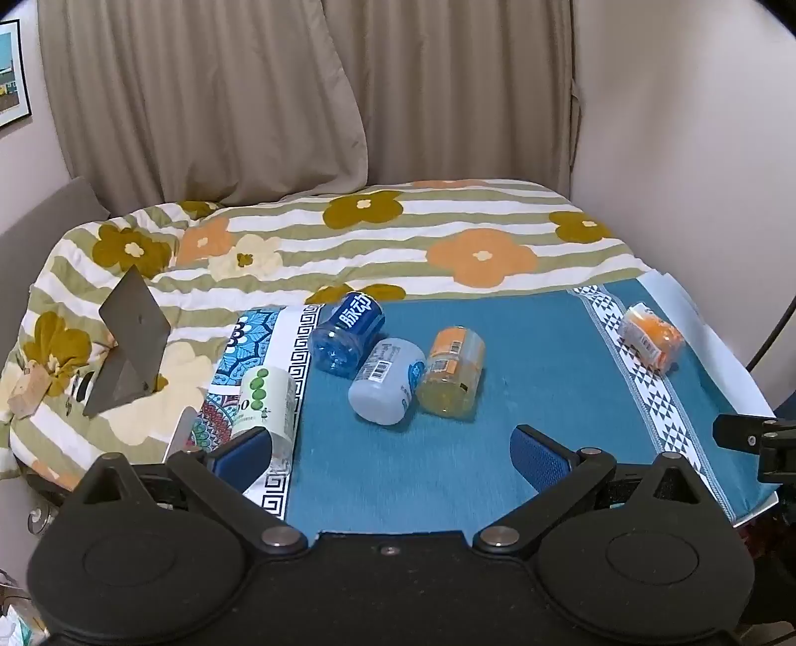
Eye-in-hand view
Along the horizontal axis of the image, is the grey folded stand seen at (130, 342) left or right of the teal cloth seen at (547, 397)?

Left

So to get the grey folded stand seen at (130, 342) to the teal cloth seen at (547, 397), are we moving it closer to the camera or farther from the camera?

Closer

In the photo, is the yellow-orange cup seen at (452, 371) right or left of the green-dotted white cup seen at (265, 397)?

Right

